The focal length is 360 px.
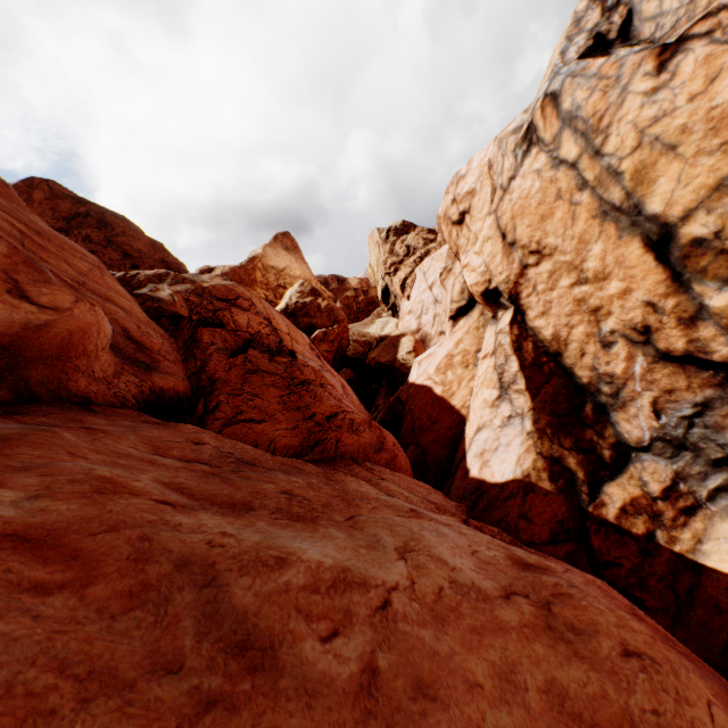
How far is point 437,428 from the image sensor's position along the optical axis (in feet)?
63.5

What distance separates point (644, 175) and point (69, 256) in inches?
782

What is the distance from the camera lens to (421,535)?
6.29 m

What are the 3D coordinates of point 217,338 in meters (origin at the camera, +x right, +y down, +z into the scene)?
(-7.25, -1.27, 18.06)

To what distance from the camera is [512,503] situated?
12500 millimetres

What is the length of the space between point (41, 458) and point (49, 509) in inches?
47.6

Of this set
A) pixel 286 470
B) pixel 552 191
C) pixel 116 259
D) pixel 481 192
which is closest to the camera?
pixel 286 470

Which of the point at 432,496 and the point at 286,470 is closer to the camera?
the point at 286,470

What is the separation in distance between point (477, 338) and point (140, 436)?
1760 cm

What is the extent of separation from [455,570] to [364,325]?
44.6 m

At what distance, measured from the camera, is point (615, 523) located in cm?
1205

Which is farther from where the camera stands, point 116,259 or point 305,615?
point 116,259

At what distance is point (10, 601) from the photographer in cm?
288

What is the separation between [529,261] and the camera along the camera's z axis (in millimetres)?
15039

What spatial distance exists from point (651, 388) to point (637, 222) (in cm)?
559

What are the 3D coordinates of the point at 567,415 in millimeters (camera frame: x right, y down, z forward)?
(7944, 2025, 14242)

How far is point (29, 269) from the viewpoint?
919 centimetres

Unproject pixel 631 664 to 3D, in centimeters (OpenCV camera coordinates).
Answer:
(368, 414, 500)

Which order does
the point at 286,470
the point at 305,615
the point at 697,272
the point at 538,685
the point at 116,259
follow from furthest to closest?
1. the point at 116,259
2. the point at 697,272
3. the point at 286,470
4. the point at 538,685
5. the point at 305,615

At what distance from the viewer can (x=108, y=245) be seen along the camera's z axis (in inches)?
1251

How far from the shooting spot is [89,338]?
979 cm

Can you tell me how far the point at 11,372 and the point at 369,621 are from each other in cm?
927
